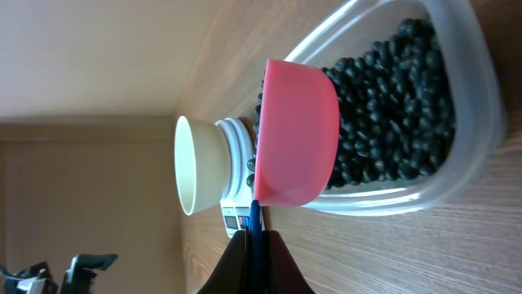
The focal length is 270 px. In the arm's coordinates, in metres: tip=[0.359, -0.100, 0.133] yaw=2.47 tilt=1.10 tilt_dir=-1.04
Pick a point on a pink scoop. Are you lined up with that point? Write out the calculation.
Pink scoop: pixel (298, 139)
Spot straight below the gripper: (398, 208)
Offset right in the image ~ -0.009 m
Offset up in the image ~ 0.037 m
Image right, in the arm's axes = (cos(yaw), sin(yaw)) = (cos(2.47), sin(2.47)) = (-0.783, 0.622)
Image up, in the arm's axes = (-sin(yaw), cos(yaw)) = (-0.622, -0.783)
Move = offset right * image right + offset up * image up = -0.009 * (-0.783, 0.622) + 0.037 * (-0.622, -0.783) = (-0.016, -0.035) m
New position = tip + move = (0.359, -0.100) + (-0.016, -0.035) = (0.343, -0.135) m
Length of the move = sqrt((-0.016)**2 + (-0.035)**2) = 0.038 m
Lined up (within 0.02 m)? 0.038 >= 0.02, so no
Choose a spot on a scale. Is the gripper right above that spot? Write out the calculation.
Scale: pixel (238, 194)
Spot straight below the gripper: (398, 208)
Offset right in the image ~ -0.318 m
Offset up in the image ~ -0.080 m (measured in the arm's xy plane; from this camera angle, the point appears above the landing spot)
Image right, in the arm's axes = (cos(yaw), sin(yaw)) = (cos(2.47), sin(2.47)) = (-0.783, 0.622)
Image up, in the arm's axes = (-sin(yaw), cos(yaw)) = (-0.622, -0.783)
Move = offset right * image right + offset up * image up = -0.318 * (-0.783, 0.622) + (-0.080) * (-0.622, -0.783) = (0.299, -0.135) m
New position = tip + move = (0.359, -0.100) + (0.299, -0.135) = (0.658, -0.235) m
Length of the move = sqrt(0.299**2 + (-0.135)**2) = 0.328 m
Lined up (within 0.02 m)? 0.328 >= 0.02, so no
